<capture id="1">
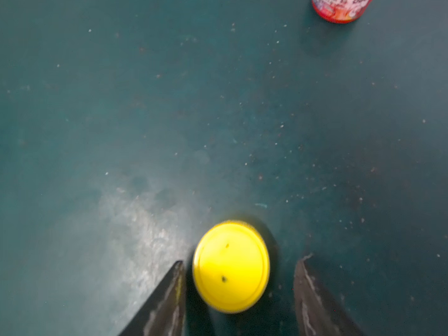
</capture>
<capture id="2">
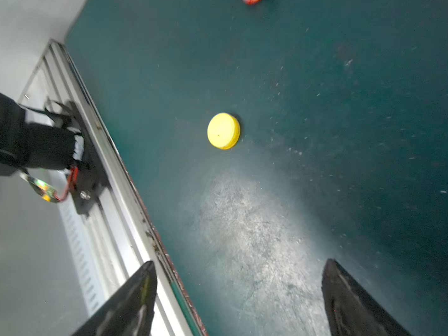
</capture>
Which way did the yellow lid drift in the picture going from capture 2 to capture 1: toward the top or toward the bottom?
Toward the bottom
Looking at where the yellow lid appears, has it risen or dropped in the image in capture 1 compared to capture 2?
Dropped
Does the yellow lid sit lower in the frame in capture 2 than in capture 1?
No
